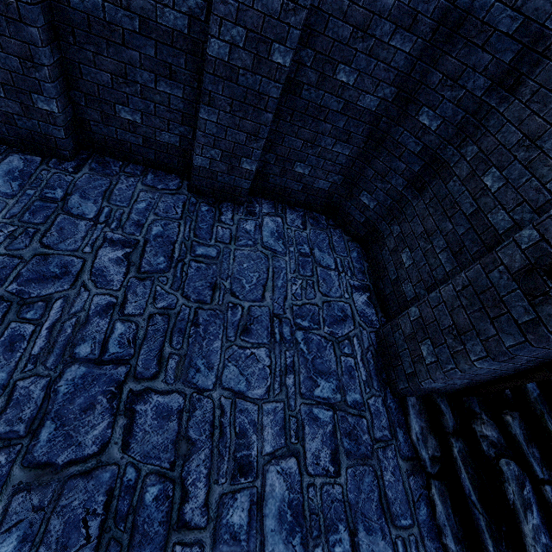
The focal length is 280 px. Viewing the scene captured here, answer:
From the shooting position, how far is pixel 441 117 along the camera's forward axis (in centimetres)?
387

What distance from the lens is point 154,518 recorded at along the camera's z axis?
2.36m

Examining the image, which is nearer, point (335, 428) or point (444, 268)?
point (335, 428)

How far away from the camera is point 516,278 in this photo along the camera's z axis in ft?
8.58

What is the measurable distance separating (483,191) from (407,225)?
48.2 inches

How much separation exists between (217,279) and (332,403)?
226 centimetres

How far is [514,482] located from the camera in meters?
3.03

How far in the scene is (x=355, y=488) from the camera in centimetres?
302

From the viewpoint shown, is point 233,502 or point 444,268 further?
point 444,268

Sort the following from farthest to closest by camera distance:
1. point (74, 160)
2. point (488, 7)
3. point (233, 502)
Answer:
point (74, 160) → point (488, 7) → point (233, 502)

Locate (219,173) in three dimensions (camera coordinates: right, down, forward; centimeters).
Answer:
(-93, -168, 455)

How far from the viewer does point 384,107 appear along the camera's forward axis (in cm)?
417

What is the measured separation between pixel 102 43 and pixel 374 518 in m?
6.38

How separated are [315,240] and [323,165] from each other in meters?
1.34

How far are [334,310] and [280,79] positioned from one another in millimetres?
3279

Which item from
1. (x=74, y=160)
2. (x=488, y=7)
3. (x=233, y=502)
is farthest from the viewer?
(x=74, y=160)

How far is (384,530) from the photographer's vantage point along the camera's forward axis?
288 centimetres

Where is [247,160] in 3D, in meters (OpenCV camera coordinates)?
(-0.44, -1.83, 4.38)

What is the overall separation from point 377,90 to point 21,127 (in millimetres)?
5069

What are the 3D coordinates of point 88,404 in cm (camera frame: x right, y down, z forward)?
(-180, 123, 265)

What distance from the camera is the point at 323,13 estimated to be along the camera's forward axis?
3305mm

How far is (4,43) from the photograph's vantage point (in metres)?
3.14

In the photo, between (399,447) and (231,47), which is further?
(399,447)
